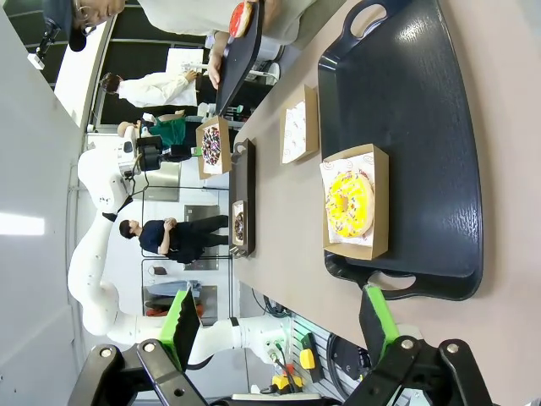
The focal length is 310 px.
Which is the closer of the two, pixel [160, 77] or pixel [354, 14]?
pixel [354, 14]
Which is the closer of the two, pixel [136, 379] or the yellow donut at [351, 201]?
pixel [136, 379]
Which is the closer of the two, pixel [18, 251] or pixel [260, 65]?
pixel [18, 251]
